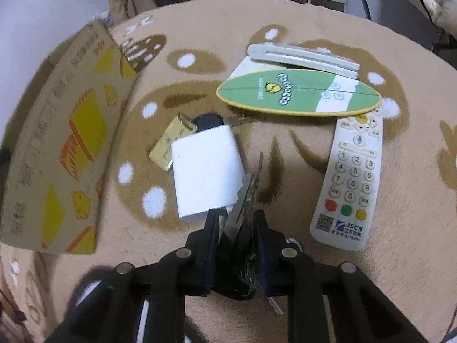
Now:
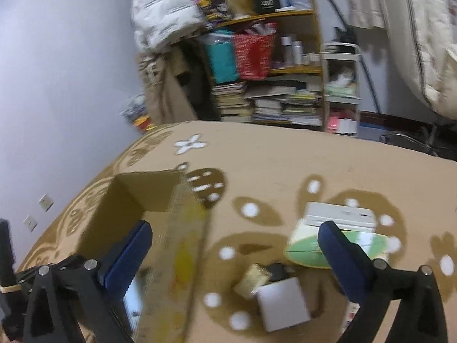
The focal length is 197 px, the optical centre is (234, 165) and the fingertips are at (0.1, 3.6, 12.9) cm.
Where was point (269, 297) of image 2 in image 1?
[183, 154]
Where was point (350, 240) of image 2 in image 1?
[320, 81]
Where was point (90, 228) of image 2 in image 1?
[14, 118]
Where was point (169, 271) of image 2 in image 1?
[62, 128]
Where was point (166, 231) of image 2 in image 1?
[60, 74]
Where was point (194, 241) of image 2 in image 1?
[112, 100]
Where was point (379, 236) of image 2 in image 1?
[366, 86]
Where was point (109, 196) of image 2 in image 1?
[37, 81]
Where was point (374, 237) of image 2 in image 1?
[358, 86]
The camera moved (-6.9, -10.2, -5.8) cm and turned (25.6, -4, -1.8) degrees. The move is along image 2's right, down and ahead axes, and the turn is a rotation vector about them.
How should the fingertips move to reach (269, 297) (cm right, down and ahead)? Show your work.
In image 1: (183, 154)
Lens distortion: too large to triangulate
Depth by eye ≈ 19.4 cm
Right of the camera ≈ 4.2 cm
Down from the camera ≈ 15.8 cm
From the fingertips = (right, down, depth) − fingertips = (4.2, 15.8, 19.4) − (0.1, 3.6, 12.9) = (4.1, 12.2, 6.5) cm
Is that point where the fingertips would close? no
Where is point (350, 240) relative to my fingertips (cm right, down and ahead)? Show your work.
In image 1: (320, 81)
Lens distortion: too large to triangulate
Depth by eye ≈ 21.8 cm
Right of the camera ≈ 15.7 cm
Down from the camera ≈ 10.2 cm
From the fingertips = (right, down, depth) − fingertips = (15.7, 10.2, 21.8) − (0.1, 3.6, 12.9) = (15.6, 6.6, 8.9) cm
Is that point where the fingertips would close? no
